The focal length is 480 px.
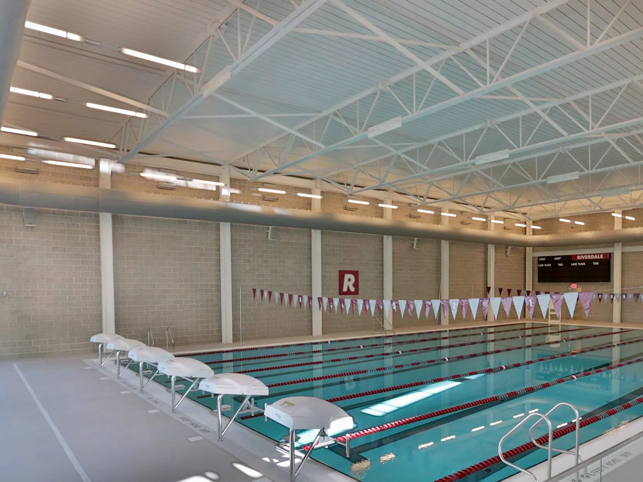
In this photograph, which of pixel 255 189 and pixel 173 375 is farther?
pixel 255 189

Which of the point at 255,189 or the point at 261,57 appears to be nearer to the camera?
the point at 261,57

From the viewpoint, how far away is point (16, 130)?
35.9 ft

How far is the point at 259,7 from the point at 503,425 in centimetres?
620

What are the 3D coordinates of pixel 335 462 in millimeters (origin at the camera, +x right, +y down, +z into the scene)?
(158, 2232, 4835)

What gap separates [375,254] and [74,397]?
10809 millimetres

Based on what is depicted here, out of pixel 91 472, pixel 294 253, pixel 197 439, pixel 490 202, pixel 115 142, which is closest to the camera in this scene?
pixel 91 472

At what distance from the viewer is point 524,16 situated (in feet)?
17.8

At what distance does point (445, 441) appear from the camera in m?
5.51

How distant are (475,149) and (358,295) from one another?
7.18 m

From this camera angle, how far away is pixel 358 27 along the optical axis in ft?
21.0

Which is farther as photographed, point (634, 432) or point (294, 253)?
point (294, 253)

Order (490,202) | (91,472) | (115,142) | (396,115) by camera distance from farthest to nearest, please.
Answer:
(490,202)
(115,142)
(396,115)
(91,472)

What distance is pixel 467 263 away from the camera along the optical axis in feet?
61.5

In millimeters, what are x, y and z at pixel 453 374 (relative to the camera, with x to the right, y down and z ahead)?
(2633, 2663, 9237)

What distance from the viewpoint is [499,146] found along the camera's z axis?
1127 centimetres

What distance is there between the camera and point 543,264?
2028 cm

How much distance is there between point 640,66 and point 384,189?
33.0ft

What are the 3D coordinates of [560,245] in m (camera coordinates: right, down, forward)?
(9.42, 0.16, 17.69)

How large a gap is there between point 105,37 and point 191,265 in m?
6.91

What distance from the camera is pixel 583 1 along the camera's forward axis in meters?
5.32

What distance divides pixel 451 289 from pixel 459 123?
9587 mm

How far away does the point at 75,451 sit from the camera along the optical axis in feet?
15.9
